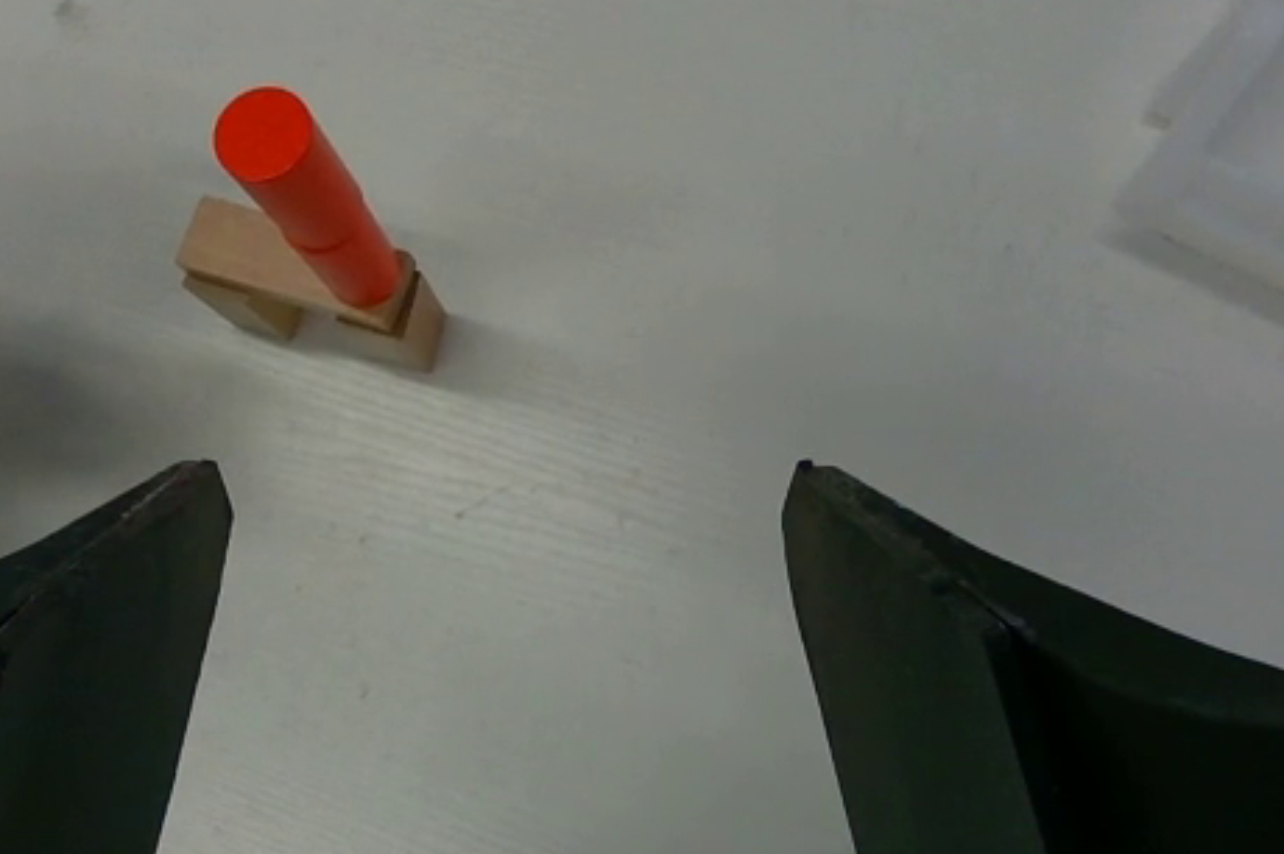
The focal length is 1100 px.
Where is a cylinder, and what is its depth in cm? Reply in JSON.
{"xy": [269, 143], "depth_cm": 25.4}
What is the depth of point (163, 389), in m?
0.41
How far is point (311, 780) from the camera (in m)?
0.37
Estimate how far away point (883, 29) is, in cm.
41.4
